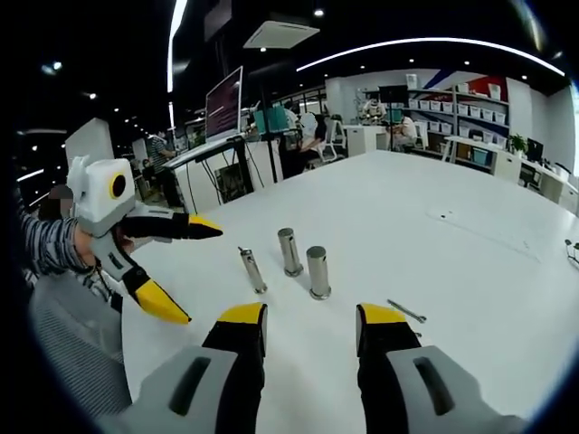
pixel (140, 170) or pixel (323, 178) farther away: pixel (140, 170)
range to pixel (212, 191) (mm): 1811
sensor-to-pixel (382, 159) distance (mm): 750
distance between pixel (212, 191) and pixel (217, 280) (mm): 1795
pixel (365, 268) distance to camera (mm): 239
